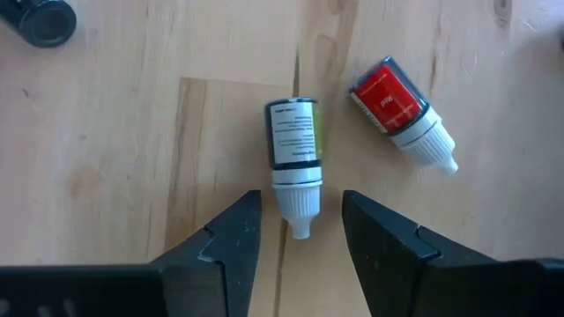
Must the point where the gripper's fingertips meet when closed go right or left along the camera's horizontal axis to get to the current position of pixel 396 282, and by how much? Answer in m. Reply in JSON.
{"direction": "right", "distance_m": 0.017}

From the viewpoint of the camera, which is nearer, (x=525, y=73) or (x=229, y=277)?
(x=229, y=277)

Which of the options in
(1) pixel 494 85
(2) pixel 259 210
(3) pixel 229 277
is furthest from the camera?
(1) pixel 494 85

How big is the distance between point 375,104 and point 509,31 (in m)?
0.07

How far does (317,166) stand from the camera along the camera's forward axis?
0.10 meters

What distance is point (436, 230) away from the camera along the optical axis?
11.5cm

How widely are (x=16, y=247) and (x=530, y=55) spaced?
0.21 m

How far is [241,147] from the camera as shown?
11.0cm

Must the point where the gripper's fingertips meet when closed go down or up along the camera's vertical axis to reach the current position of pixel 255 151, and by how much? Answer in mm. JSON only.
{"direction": "up", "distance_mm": 21}

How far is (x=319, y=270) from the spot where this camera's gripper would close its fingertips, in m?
0.03

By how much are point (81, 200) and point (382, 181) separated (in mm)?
115

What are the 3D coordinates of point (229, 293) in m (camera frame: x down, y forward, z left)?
(0.030, 0.063, 0.012)

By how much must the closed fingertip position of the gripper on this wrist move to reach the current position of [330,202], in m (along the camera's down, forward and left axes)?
(-0.001, 0.003, -0.008)

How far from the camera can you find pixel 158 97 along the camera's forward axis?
108 mm

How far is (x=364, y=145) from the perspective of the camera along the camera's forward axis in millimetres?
113

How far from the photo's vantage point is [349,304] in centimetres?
11.2

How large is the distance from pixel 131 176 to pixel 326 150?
0.07m

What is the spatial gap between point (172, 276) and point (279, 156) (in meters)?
0.06

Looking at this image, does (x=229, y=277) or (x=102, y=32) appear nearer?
(x=229, y=277)

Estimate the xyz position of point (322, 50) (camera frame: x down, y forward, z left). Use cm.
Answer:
(-4.2, 11.3, -1.6)

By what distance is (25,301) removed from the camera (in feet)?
0.12

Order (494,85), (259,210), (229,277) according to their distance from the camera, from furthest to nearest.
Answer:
1. (494,85)
2. (259,210)
3. (229,277)

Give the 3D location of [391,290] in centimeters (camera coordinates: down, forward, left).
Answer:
(3.3, 7.1, -2.7)

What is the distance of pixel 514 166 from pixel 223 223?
0.12 meters

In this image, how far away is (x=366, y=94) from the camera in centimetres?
9.9

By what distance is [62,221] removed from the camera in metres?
0.10

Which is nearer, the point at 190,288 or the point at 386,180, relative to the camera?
the point at 190,288
